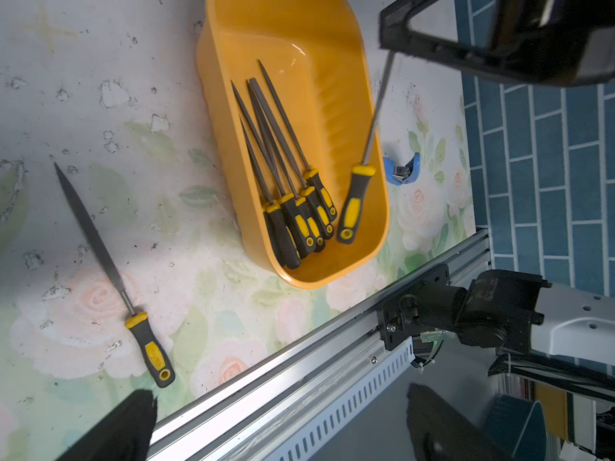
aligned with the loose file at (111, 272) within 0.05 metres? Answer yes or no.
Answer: no
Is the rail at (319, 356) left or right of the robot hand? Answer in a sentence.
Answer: Relative to the end effector, the rail at (319, 356) falls on the right.
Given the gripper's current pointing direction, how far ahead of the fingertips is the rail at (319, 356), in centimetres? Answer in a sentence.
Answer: The approach depth from the fingertips to the rail at (319, 356) is about 16.4 centimetres.
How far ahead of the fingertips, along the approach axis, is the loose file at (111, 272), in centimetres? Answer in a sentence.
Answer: Along where the gripper points, the separation between its tips and the loose file at (111, 272) is 10.6 centimetres.
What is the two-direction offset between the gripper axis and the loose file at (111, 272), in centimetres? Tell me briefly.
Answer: You'd move 12.8 centimetres left and 2.6 centimetres down.
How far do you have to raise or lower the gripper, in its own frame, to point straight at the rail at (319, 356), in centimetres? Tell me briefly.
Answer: Go 18.0 centimetres down.
